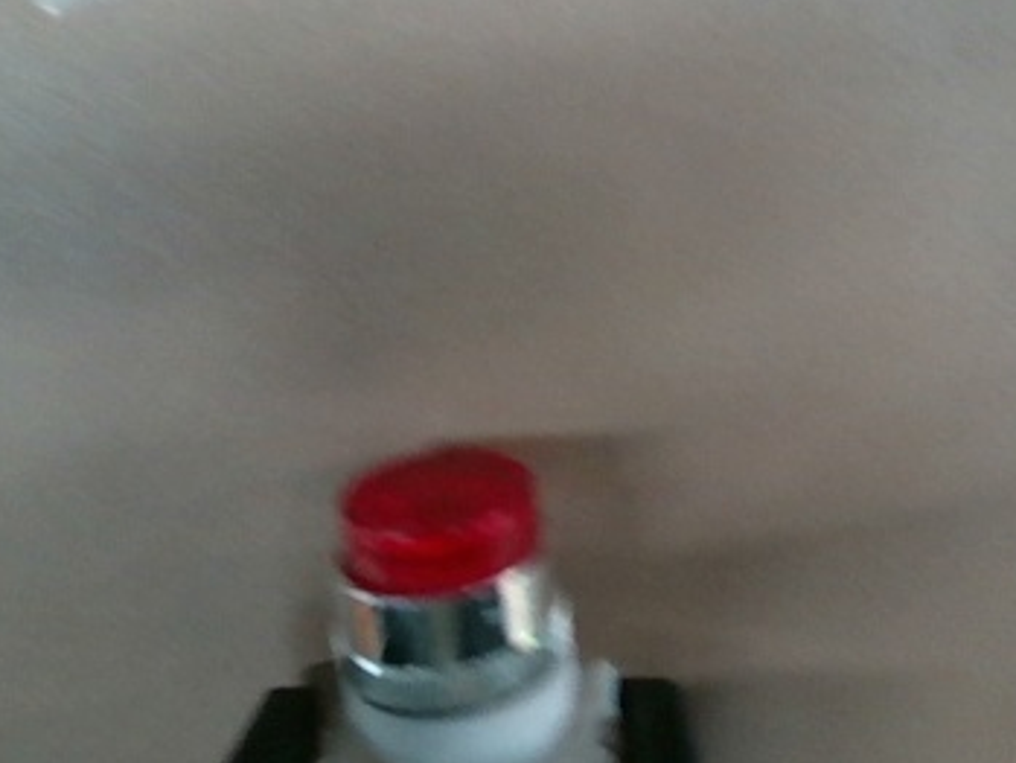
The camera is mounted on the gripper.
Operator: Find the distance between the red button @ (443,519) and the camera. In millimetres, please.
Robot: 127 millimetres from the camera.
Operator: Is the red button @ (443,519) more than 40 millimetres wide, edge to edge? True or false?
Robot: false
